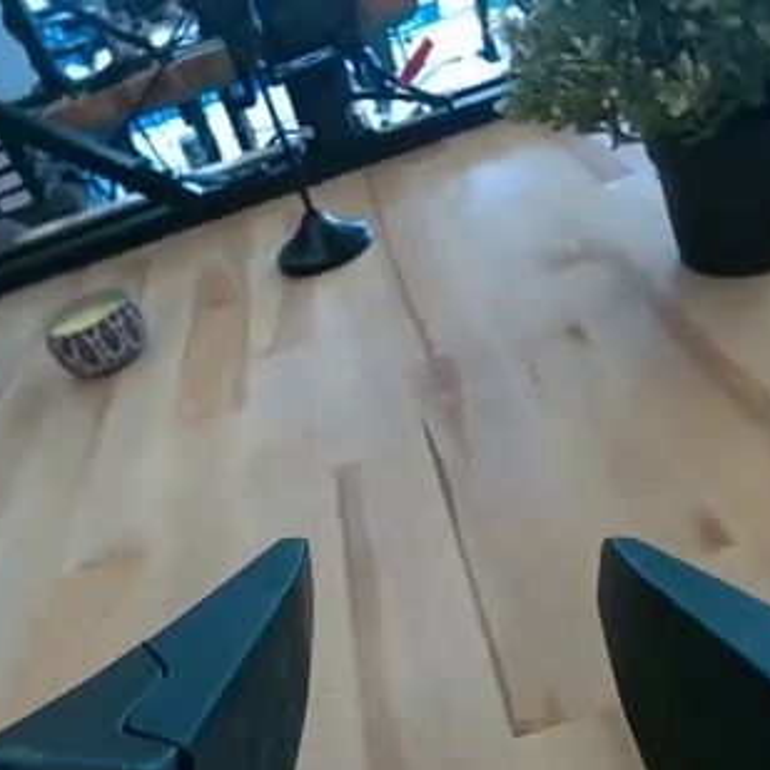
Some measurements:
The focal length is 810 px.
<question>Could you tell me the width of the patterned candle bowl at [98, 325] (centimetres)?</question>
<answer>approx. 5.8 centimeters</answer>
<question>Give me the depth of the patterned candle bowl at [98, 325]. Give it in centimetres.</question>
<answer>approx. 49.8 centimeters</answer>
